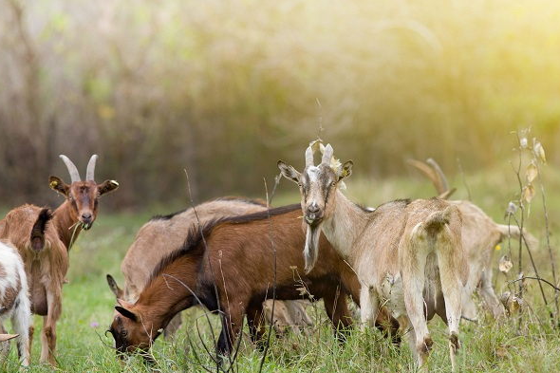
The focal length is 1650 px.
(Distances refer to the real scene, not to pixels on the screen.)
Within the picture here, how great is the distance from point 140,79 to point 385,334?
30821 mm

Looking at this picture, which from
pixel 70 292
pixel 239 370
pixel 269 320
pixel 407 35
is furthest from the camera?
pixel 407 35

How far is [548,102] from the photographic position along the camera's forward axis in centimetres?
4742

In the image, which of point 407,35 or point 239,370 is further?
point 407,35

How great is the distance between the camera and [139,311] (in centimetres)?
1245

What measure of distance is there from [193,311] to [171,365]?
160 inches

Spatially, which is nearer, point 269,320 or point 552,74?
point 269,320

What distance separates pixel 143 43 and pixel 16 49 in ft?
13.9

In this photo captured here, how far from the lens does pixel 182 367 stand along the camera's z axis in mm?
10649

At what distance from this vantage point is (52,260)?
14.2m

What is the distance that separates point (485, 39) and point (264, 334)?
29.2 metres

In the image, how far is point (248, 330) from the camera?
44.7 feet

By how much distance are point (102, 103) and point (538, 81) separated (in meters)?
12.4

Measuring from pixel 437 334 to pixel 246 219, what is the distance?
180 cm

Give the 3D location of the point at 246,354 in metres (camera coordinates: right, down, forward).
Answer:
(-0.25, 1.26, 12.46)

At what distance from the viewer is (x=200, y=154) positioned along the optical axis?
4486cm

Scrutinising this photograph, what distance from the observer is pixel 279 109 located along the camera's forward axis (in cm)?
4629

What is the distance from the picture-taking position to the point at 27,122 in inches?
1570

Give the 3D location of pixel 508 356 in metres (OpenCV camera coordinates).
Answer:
(1.35, 1.01, 9.77)

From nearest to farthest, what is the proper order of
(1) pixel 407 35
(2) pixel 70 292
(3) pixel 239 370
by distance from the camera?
1. (3) pixel 239 370
2. (2) pixel 70 292
3. (1) pixel 407 35

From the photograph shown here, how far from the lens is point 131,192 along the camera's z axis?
42817 mm

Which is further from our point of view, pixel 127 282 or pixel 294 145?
pixel 294 145

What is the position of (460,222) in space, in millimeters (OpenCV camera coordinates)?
(1217, 243, 11122)
